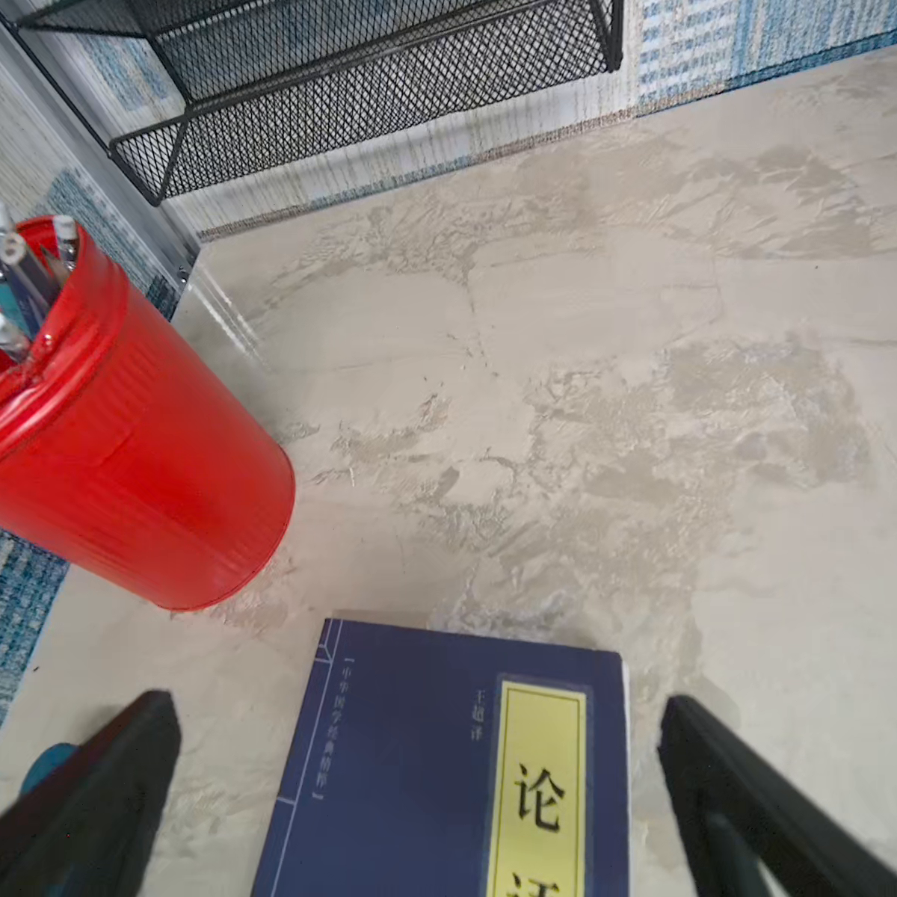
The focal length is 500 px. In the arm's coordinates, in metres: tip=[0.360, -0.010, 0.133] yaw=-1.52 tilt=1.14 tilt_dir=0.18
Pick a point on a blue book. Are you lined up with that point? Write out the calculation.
Blue book: pixel (427, 777)
Going straight down, the gripper lands at: (504, 774)
Gap right in the image ≈ -0.027 m
Gap up in the image ≈ 0.000 m
Image right, in the arm's axes = (cos(yaw), sin(yaw)) = (cos(-1.52), sin(-1.52)) = (0.051, -0.999)
Image up, in the arm's axes = (-sin(yaw), cos(yaw)) = (0.999, 0.051)
Move = gap right * image right + gap up * image up = -0.027 * (0.051, -0.999) + 0.000 * (0.999, 0.051) = (-0.001, 0.027) m
Target = tip + move = (0.360, -0.010) + (-0.001, 0.027) = (0.359, 0.017) m
Distance to move = sqrt((-0.001)^2 + 0.027^2) = 0.027 m
Lined up (within 0.02 m)? 0.027 >= 0.02, so no
